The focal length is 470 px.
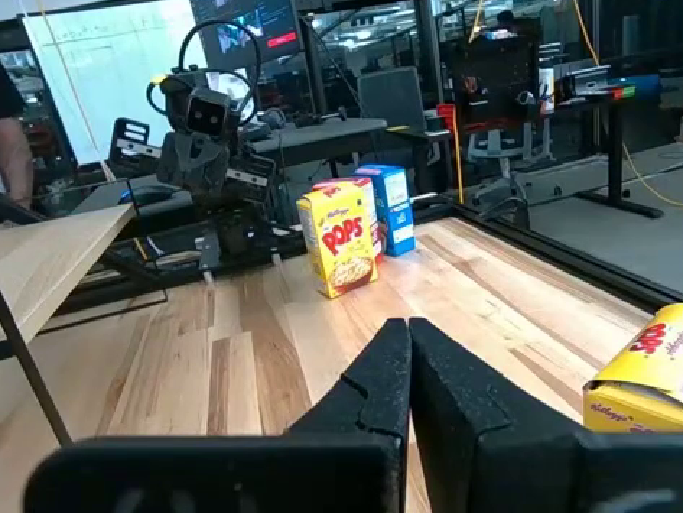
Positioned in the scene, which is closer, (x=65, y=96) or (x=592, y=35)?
(x=65, y=96)

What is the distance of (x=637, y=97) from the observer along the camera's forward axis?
280.7 centimetres

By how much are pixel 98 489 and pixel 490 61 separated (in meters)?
2.570

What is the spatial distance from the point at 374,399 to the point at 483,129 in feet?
8.262

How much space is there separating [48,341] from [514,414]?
71.5 cm

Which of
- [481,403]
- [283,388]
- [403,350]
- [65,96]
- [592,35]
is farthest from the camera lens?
[592,35]

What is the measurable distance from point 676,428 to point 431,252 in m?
0.526

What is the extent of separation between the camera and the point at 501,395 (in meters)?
0.066

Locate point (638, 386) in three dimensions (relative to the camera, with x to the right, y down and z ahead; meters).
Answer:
(0.109, 0.048, 0.164)

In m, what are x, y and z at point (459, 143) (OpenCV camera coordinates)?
(0.672, -0.635, 2.612)

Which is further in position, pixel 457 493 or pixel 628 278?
pixel 628 278

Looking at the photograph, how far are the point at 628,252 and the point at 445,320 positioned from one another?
2.590 m

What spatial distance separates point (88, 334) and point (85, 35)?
1.959 m

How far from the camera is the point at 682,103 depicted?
375.8 centimetres

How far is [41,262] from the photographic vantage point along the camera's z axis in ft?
1.382

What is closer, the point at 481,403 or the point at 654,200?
the point at 481,403

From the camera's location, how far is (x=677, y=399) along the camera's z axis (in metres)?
0.156

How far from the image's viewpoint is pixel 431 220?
81.4 cm

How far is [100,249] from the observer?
458 mm

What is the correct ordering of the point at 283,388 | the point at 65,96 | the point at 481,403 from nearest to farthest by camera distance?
the point at 481,403 < the point at 283,388 < the point at 65,96

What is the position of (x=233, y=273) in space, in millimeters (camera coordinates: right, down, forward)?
(-169, 27, 751)

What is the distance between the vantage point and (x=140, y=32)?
6.865ft

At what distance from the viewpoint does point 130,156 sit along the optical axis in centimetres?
55.4
